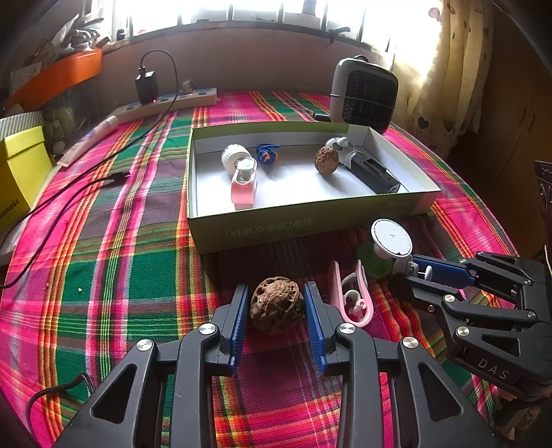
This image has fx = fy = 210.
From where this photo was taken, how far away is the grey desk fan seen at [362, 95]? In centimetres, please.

26.9cm from the camera.

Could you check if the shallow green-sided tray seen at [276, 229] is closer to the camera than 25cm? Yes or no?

yes

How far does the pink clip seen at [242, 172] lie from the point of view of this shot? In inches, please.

It's about 6.8in away.

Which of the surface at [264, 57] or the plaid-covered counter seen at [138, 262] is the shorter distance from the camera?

The plaid-covered counter seen at [138, 262] sits closer.

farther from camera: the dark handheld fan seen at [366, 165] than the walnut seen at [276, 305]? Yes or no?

yes

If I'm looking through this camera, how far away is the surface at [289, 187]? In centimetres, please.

Estimated at 19.7cm.

